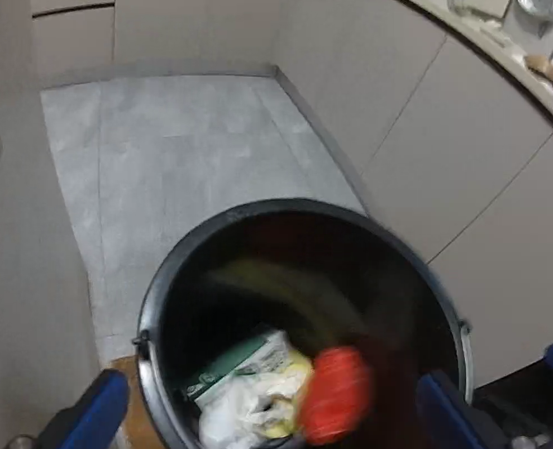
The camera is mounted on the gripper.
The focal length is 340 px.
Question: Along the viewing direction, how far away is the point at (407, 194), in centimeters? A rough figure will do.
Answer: 110 centimeters

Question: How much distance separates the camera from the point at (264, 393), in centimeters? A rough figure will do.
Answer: 35 centimeters

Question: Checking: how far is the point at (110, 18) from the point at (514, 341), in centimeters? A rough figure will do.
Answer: 194 centimeters

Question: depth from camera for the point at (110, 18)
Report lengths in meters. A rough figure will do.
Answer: 1.21 meters

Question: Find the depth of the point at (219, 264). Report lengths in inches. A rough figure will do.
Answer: 11 inches

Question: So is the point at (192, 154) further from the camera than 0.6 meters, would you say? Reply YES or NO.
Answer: YES

